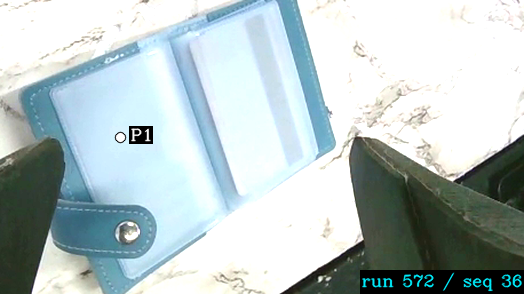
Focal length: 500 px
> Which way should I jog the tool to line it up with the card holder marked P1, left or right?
Left.
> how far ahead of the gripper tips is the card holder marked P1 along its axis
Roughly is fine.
4 centimeters.
